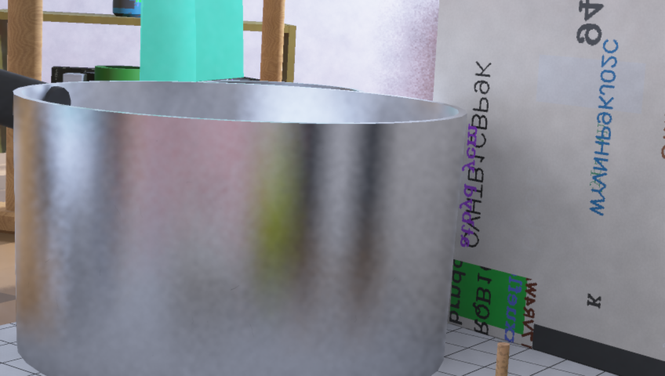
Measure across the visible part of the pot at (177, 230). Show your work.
True size ≈ 15.8 cm
Edge pixels: (15, 221), (453, 247)
Apparent size = sqrt((453 - 15)^2 + (247 - 221)^2) = 439 px
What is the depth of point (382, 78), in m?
3.315
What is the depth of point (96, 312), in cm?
40.9
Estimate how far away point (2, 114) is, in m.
0.494
